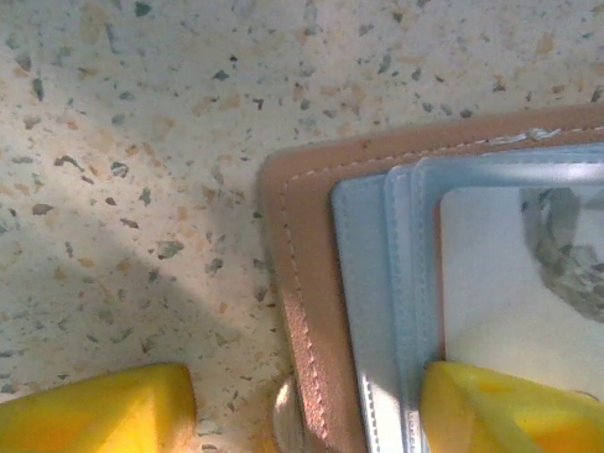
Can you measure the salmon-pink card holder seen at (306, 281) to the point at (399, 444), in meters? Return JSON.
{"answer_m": 0.039}
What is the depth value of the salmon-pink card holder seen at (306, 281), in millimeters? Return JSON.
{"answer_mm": 83}
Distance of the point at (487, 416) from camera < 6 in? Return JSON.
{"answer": true}
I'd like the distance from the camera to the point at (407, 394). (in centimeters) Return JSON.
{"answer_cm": 9.1}
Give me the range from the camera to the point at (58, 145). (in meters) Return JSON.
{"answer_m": 0.072}
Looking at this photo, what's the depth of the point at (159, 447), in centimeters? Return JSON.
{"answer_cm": 7.8}
